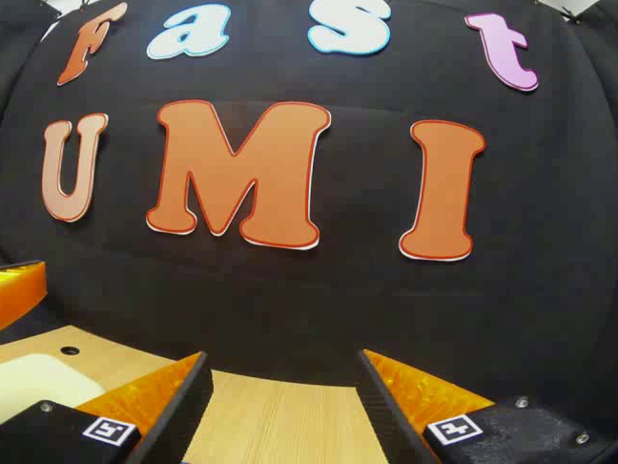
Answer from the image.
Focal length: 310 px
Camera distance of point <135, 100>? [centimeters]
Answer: 58.4 centimeters
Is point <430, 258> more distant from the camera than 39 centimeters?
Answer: yes
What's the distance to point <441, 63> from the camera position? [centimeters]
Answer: 53.1 centimeters
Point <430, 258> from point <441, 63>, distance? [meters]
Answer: 0.477 meters
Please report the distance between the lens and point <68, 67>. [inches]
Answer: 23.7 inches
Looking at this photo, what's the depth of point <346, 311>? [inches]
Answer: 23.2 inches
